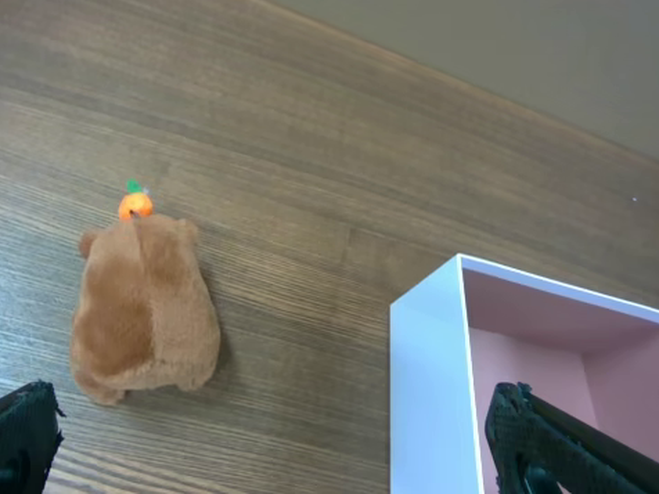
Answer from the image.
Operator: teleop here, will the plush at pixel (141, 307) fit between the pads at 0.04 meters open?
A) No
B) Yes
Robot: A
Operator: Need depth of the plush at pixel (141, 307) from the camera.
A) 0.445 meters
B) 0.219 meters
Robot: B
